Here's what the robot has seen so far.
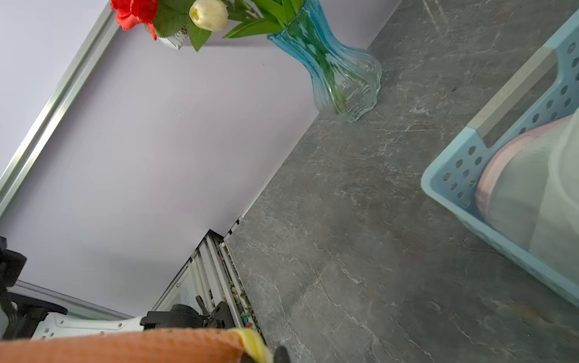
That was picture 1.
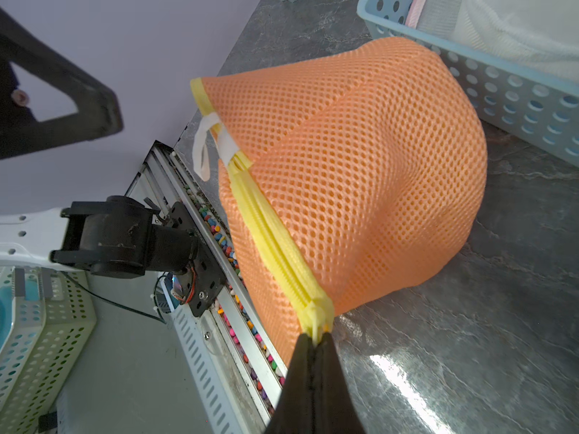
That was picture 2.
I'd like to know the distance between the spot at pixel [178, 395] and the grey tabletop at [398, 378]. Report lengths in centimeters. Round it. 31
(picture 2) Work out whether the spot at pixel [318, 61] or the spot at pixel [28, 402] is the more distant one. spot at pixel [28, 402]
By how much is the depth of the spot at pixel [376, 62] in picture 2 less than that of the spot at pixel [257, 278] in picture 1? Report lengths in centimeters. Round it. 37
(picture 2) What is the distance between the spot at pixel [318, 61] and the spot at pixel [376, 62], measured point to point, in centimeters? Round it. 3
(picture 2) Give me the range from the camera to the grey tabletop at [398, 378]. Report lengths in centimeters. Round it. 20
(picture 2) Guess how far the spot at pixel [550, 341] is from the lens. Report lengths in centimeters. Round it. 15
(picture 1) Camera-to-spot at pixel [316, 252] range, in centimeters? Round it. 43
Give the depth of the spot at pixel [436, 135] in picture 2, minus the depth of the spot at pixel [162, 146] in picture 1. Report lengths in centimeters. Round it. -45
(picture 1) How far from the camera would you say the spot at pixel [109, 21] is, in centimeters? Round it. 46
